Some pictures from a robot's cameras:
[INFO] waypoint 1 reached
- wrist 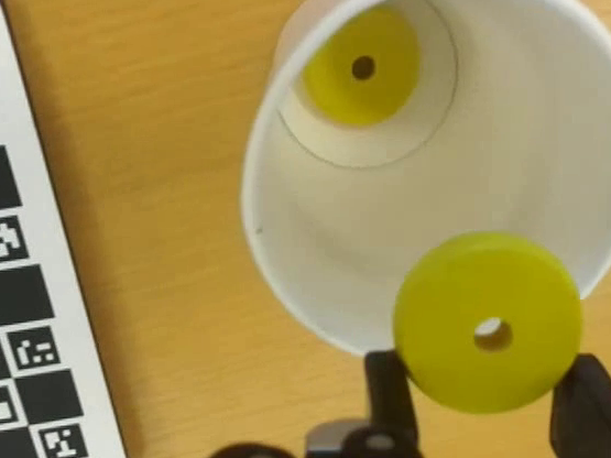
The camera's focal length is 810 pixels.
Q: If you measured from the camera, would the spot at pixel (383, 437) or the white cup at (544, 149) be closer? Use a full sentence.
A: Between the white cup at (544, 149) and the spot at pixel (383, 437), the nearer to the camera turns out to be the spot at pixel (383, 437).
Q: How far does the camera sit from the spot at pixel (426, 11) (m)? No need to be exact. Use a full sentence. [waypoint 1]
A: The depth of the spot at pixel (426, 11) is 0.25 m.
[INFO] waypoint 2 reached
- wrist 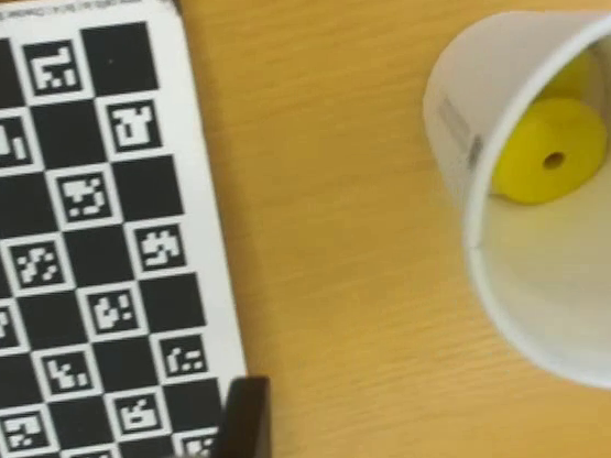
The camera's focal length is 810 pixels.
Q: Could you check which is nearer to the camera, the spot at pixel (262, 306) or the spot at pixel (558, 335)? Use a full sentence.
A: The spot at pixel (262, 306) and the spot at pixel (558, 335) differ in depth, and the closer of them is the spot at pixel (558, 335).
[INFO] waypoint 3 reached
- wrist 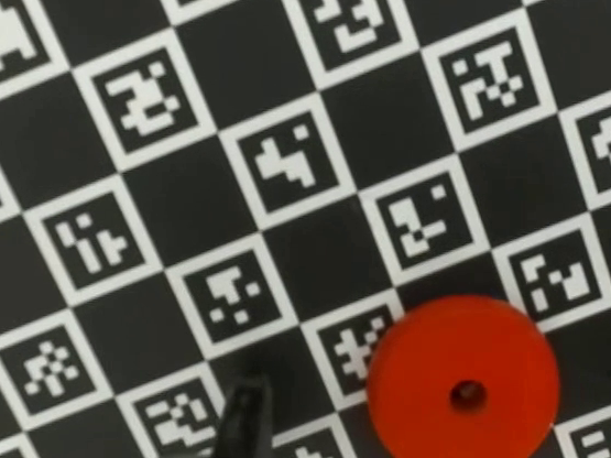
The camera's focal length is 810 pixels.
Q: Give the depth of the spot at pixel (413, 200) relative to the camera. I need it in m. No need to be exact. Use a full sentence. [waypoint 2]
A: Along the camera's viewing axis, the spot at pixel (413, 200) is 0.28 m out.
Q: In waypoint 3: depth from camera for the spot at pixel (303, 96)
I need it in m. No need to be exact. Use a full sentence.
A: The image puts the spot at pixel (303, 96) at a depth of 0.15 m.
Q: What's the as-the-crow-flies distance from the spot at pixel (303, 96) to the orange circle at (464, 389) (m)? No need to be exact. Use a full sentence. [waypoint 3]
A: In the real scene, the spot at pixel (303, 96) and the orange circle at (464, 389) are separated by 0.06 m, point to point.
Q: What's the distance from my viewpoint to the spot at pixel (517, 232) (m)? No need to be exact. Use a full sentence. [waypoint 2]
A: The camera is separated from the spot at pixel (517, 232) by 0.25 m.
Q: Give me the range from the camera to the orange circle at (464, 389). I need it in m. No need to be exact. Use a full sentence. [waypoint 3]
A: Seen from the camera, the orange circle at (464, 389) lies at a depth of 0.16 m.
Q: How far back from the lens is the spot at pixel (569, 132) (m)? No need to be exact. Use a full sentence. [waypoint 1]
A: The distance from the camera to the spot at pixel (569, 132) is 0.20 m.
